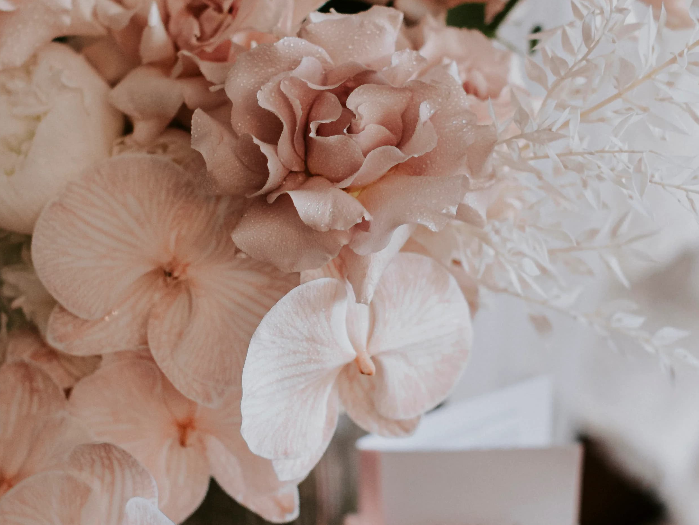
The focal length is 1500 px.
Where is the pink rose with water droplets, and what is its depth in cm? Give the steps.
Location: (339, 141)
Opposite edges: (209, 175), (469, 109)
Apparent size = √((469 − 209)² + (175 − 109)²) = 268 px
Actual size ≈ 8.1 cm
Depth = focal length × actual size ÷ apparent size = 1500 × 8.1 ÷ 268 = 45.3 cm
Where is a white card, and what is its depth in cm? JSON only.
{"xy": [468, 504], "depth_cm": 64.2}
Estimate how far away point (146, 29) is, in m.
0.508
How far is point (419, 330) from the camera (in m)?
0.491
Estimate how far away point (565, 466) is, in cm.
63.4
